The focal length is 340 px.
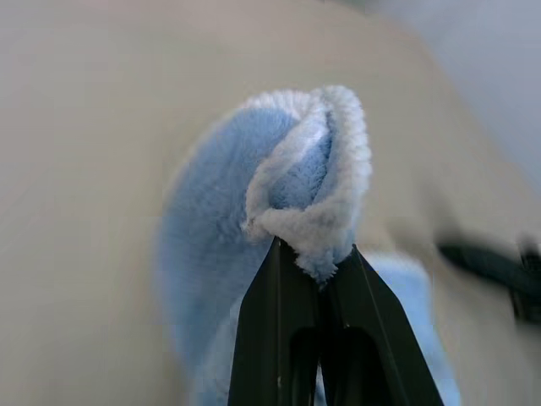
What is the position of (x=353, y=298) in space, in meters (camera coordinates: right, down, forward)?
(0.016, 0.018, 0.064)

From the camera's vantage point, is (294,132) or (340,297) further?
(294,132)

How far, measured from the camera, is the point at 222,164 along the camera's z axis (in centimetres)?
11.0

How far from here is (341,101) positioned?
0.094 metres

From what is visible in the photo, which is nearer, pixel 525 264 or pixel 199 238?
pixel 199 238

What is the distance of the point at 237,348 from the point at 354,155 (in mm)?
48

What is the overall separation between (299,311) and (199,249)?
0.203 feet

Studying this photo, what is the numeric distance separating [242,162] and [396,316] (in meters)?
0.066

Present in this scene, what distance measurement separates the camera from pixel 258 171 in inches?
3.66

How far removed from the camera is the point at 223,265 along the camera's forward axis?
4.43 inches

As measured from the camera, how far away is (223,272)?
11.3cm

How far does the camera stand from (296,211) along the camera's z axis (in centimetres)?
7.7

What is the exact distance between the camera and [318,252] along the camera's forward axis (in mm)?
67

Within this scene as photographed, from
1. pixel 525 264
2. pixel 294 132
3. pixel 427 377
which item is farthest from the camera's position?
pixel 525 264

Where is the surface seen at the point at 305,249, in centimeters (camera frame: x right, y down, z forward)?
(0.7, 0.9, 6.9)

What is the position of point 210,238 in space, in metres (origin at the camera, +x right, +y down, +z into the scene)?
(-0.020, 0.012, 0.113)

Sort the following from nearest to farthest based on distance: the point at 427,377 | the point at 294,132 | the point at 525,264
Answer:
the point at 427,377
the point at 294,132
the point at 525,264

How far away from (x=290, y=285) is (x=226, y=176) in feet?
0.177

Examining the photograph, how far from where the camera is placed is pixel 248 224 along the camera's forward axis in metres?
0.089

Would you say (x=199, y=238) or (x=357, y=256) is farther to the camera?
(x=199, y=238)

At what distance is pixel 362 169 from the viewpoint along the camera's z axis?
0.073m

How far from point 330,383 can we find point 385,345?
0.052 ft

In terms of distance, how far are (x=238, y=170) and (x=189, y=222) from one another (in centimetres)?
2.5
